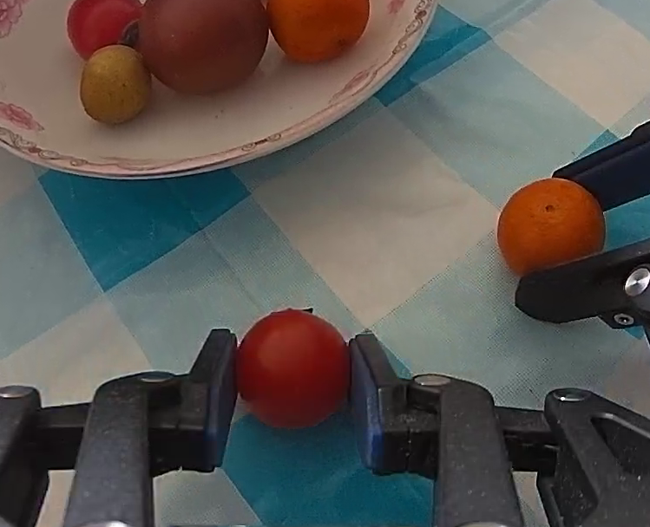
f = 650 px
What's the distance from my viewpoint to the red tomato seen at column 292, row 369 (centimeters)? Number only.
13.9
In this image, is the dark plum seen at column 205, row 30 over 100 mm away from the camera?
Yes.
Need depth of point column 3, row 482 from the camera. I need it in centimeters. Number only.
7.2
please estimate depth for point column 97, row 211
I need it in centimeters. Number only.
19.6
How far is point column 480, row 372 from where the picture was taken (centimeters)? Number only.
16.8
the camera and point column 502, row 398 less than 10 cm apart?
No.
